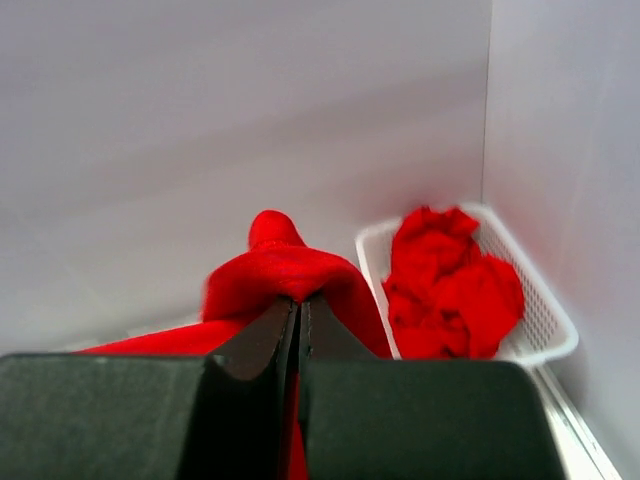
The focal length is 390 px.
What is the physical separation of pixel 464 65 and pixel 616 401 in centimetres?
51.4

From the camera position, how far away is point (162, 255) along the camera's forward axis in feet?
2.501

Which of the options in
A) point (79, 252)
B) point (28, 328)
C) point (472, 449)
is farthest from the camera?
point (28, 328)

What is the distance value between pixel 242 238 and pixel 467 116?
0.459 metres

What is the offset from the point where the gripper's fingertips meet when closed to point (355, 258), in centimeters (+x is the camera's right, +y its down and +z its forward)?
(8.1, 1.0, 68.2)

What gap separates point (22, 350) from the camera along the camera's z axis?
888 millimetres

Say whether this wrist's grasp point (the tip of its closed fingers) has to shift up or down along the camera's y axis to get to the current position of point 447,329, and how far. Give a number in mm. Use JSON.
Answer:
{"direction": "down", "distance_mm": 112}

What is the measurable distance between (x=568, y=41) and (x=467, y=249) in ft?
1.218

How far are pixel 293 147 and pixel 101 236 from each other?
1.286 ft

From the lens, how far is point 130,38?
1.697ft

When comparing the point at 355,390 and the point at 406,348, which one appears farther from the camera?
the point at 406,348

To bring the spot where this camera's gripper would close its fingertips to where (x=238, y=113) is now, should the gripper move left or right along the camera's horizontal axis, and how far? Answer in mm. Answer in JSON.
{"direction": "left", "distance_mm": 120}

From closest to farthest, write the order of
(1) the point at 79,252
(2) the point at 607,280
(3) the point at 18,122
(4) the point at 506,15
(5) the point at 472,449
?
(5) the point at 472,449 < (2) the point at 607,280 < (4) the point at 506,15 < (3) the point at 18,122 < (1) the point at 79,252

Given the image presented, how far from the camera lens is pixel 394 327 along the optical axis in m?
0.626

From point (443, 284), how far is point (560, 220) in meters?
0.195

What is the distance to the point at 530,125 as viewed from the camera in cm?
53.8

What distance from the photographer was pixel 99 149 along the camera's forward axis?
0.610 m

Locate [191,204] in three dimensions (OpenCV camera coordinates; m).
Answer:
(-0.230, -0.074, 0.697)

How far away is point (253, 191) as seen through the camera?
2.279 ft

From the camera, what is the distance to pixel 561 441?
1.798 ft

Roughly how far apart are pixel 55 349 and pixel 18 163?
489 millimetres

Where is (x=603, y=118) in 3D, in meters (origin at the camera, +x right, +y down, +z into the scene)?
(0.294, -0.133, 0.402)

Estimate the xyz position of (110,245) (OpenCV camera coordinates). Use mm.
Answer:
(-394, -1, 731)

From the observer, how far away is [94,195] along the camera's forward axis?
2.164 ft

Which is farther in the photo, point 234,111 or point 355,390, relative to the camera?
point 234,111

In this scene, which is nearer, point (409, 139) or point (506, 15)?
point (506, 15)

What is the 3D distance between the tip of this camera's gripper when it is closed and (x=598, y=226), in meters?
0.450
